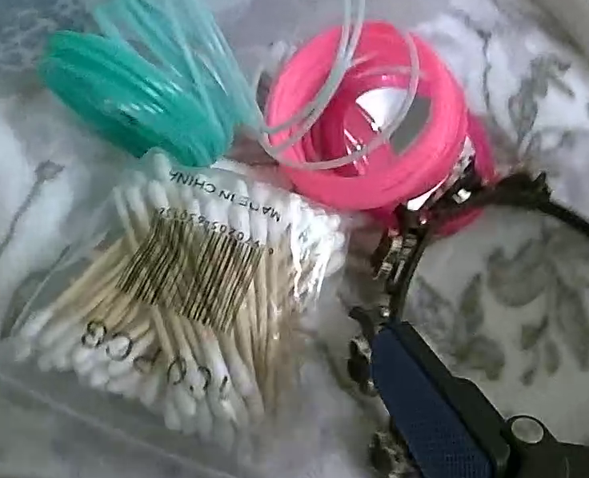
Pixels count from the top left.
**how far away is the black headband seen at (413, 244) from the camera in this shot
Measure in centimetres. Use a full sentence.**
Relative to the camera, the black headband seen at (413, 244) sits at a depth of 15 centimeters.

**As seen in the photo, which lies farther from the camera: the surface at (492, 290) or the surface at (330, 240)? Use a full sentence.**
Depth comparison of the surface at (492, 290) and the surface at (330, 240): the farther is the surface at (492, 290).

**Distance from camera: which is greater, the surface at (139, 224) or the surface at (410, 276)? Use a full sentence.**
Of the surface at (139, 224) and the surface at (410, 276), the one with the larger depth is the surface at (410, 276).

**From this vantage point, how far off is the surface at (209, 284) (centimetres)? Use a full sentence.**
The surface at (209, 284) appears at a camera distance of 12 centimeters.

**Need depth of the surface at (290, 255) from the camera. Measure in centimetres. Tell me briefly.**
The scene depth at the surface at (290, 255) is 13 centimeters.

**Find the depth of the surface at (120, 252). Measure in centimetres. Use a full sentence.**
Looking through the camera, the surface at (120, 252) is about 12 centimeters away.

